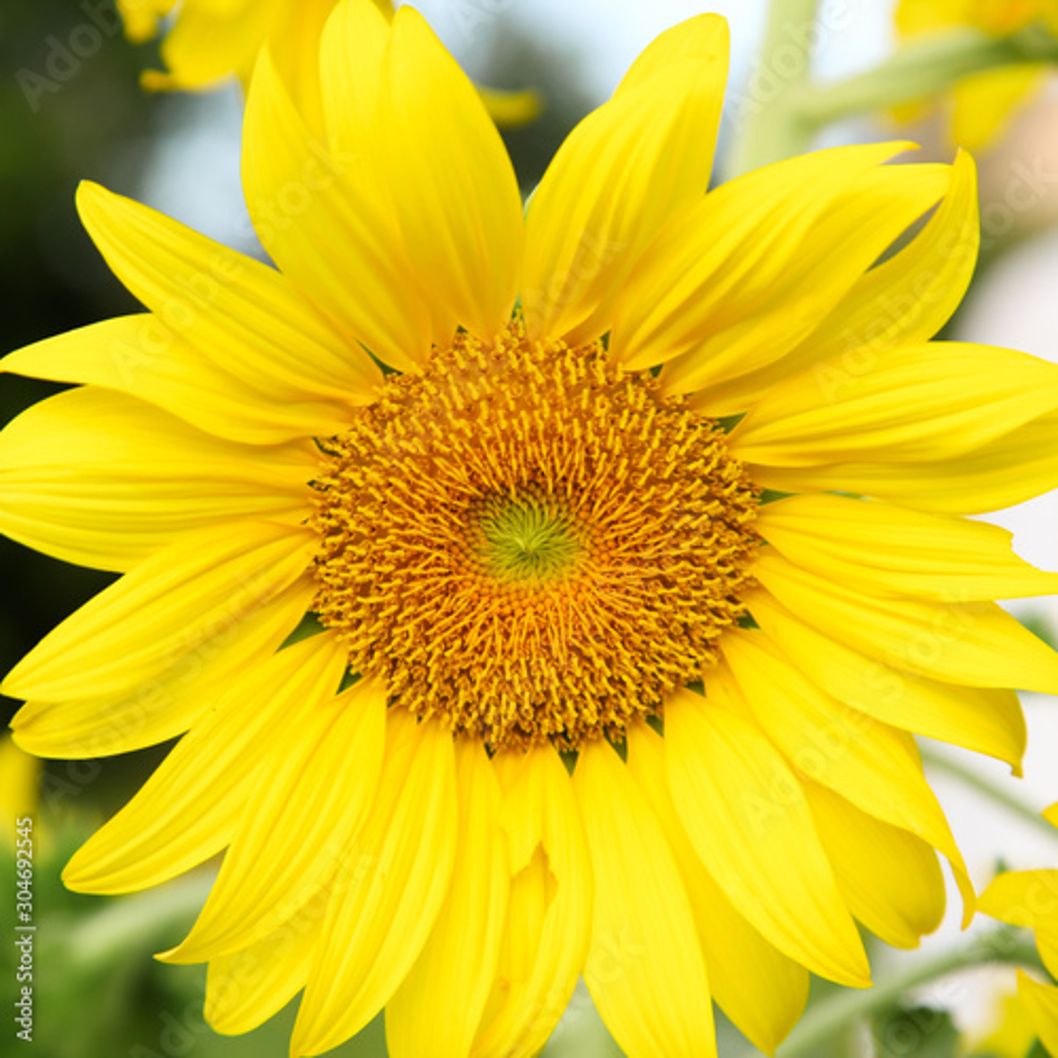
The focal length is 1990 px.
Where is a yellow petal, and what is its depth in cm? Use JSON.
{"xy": [449, 185], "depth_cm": 29.5}
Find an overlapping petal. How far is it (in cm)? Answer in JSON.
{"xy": [331, 227], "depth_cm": 29.7}
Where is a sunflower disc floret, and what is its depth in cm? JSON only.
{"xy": [530, 540], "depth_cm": 33.5}
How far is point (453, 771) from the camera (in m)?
0.34
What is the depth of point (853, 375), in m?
0.30
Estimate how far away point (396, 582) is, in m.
0.33
